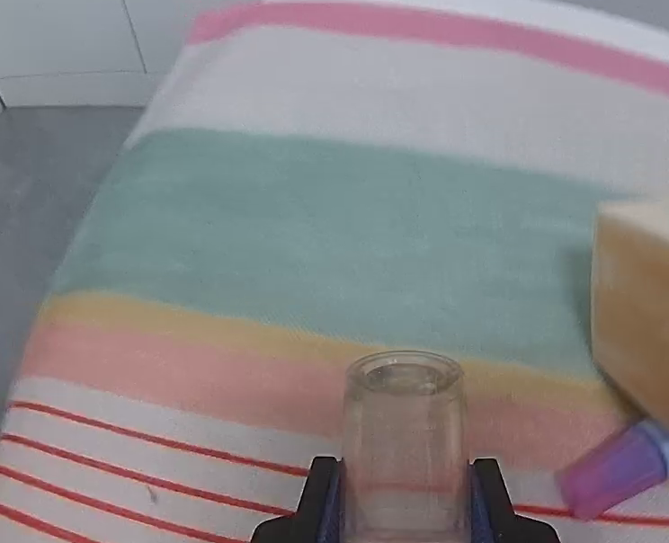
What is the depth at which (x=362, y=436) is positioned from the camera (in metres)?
0.124

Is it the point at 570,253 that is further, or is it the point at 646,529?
the point at 570,253

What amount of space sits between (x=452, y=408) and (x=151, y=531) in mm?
92

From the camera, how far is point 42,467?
0.494 ft

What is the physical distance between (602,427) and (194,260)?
14.4cm

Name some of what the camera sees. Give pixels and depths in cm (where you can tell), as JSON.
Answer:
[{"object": "clear glass bottle", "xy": [404, 449]}, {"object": "striped cloth", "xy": [314, 234], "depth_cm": 19.2}]

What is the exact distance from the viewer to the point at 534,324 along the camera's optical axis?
0.549ft

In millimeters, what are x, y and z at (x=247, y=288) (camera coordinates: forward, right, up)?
(181, -29, -5)

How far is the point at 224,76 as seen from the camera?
0.818 feet

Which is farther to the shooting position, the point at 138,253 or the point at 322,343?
the point at 138,253

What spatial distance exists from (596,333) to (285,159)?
13.1 centimetres

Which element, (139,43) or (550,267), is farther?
(139,43)

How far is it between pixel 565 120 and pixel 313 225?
12.2 cm

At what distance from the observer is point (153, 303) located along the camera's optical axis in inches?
7.11

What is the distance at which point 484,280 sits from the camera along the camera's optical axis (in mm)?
177

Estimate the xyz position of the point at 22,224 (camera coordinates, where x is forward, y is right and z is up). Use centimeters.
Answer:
(83.5, -53.4, 9.4)

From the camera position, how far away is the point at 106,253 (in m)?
0.195

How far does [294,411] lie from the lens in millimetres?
157
